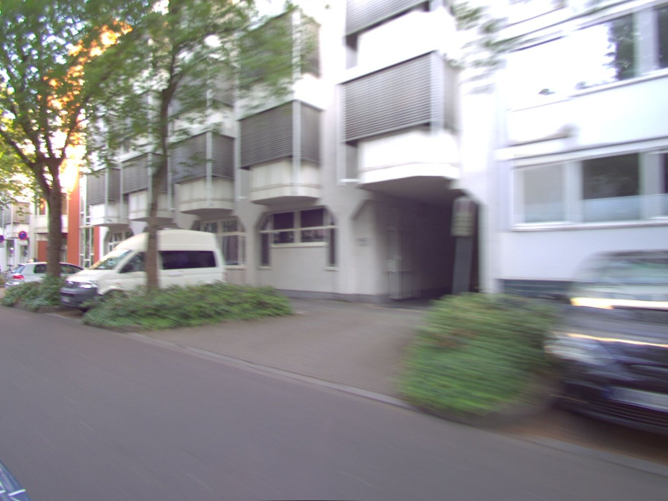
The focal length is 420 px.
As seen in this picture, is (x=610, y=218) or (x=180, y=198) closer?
(x=610, y=218)

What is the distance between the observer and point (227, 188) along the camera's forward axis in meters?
16.7

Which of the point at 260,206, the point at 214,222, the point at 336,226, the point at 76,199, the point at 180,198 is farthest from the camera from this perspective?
the point at 76,199

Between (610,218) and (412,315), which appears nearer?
(610,218)

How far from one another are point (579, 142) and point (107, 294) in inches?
466

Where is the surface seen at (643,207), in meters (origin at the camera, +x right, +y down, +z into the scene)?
(6.21, -0.85, 8.68)

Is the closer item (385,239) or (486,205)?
(385,239)

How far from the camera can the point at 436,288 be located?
53.3ft

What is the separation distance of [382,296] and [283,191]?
14.9ft

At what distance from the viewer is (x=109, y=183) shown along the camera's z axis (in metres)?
21.8

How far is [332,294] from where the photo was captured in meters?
13.9

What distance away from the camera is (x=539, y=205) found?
389 inches

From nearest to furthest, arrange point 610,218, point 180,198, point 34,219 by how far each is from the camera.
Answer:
point 610,218, point 180,198, point 34,219

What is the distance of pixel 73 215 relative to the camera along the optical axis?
28628 millimetres

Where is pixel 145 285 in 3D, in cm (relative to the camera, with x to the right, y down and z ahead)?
(-541, 98, 1170)

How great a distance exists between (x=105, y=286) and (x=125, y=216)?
43.5 feet

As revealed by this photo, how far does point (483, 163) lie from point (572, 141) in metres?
1.94

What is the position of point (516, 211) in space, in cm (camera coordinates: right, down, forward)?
(431, -91, 1011)

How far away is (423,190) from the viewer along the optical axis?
12753mm

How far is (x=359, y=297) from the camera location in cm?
1321

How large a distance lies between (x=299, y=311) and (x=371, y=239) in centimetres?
330

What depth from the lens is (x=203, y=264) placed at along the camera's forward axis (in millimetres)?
13314

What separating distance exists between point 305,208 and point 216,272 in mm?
3719
